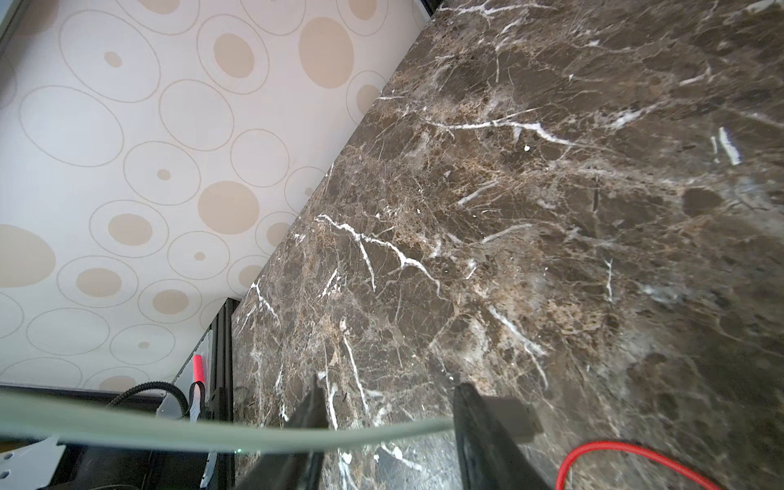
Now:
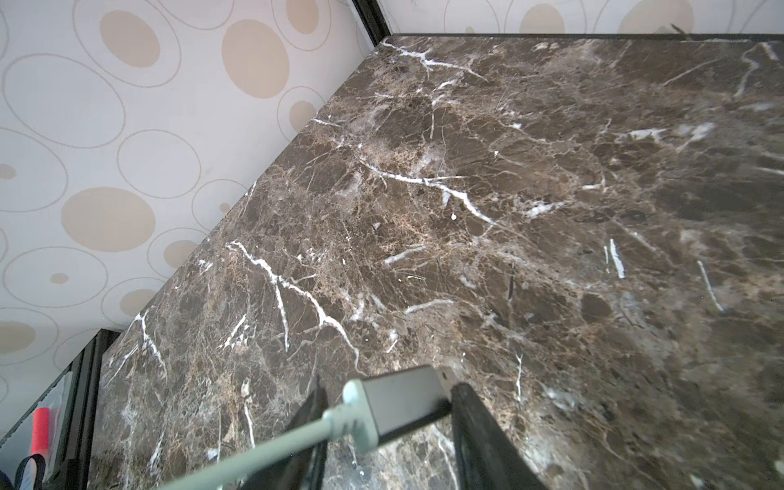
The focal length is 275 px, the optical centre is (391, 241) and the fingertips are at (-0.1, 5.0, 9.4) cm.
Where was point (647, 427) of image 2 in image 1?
[774, 307]
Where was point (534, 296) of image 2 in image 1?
[624, 202]
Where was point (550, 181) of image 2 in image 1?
[638, 87]
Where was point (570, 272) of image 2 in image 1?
[667, 171]
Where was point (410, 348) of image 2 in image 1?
[489, 272]
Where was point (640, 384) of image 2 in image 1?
[764, 266]
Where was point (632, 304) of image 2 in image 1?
[751, 188]
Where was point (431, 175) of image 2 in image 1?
[500, 115]
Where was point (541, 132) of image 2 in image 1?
[625, 41]
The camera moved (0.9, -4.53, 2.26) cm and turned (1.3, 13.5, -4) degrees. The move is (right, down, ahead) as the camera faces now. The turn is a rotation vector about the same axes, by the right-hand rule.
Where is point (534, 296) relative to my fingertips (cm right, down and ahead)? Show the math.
Same point in image 1: (624, 202)
Lens distortion: small, but non-square pixels can throw off triangulation
Estimated depth ≈ 19.0 cm
Right of the camera ≈ 9.9 cm
Down from the camera ≈ 3.6 cm
Offset = (right, down, depth) − fingertips = (9.9, 3.6, 19.0) − (-0.1, 5.0, 9.4) = (10.0, -1.4, 9.6) cm
Is that point where the fingertips would close? no
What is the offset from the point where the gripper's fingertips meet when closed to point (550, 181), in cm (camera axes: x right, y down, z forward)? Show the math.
Same point in image 1: (638, 87)
Lens distortion: small, but non-square pixels can throw off triangulation
Estimated depth ≈ 22.3 cm
Right of the camera ≈ 12.9 cm
Down from the camera ≈ -4.5 cm
Offset = (right, down, depth) − fingertips = (12.9, -4.5, 22.3) − (-0.1, 5.0, 9.4) = (13.0, -9.5, 12.9) cm
Is that point where the fingertips would close? no
